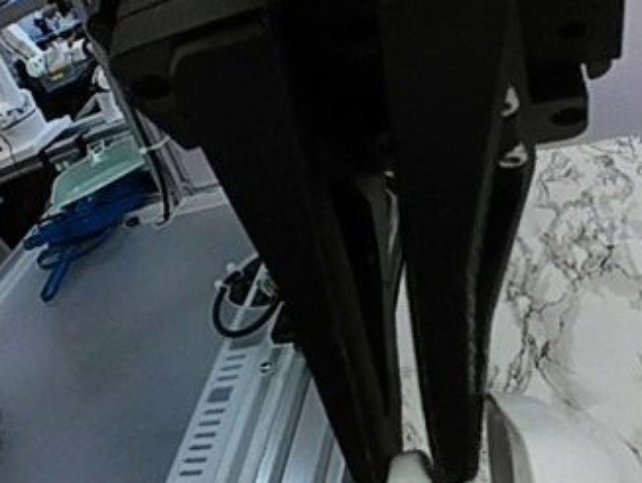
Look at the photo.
- distance from the spot at pixel (34, 146) to the spot at pixel (256, 66)? Use inches.
- Approximately 50.7 inches
- How far from the camera would you say the spot at pixel (479, 387) is? Use inches.
- Approximately 4.2 inches
- Please tell me the depth of the spot at pixel (394, 482) as seen from the camera. Use inches.
- Approximately 3.9 inches
- Am I right that the spot at pixel (337, 344) is closer to the camera than the spot at pixel (34, 146), or not?
- Yes
- which one closer to camera, the spot at pixel (186, 292) or the spot at pixel (256, 66)?
- The spot at pixel (256, 66)
- Tell me the distance from the camera to the spot at pixel (4, 40). Use inches.
- Approximately 47.9 inches
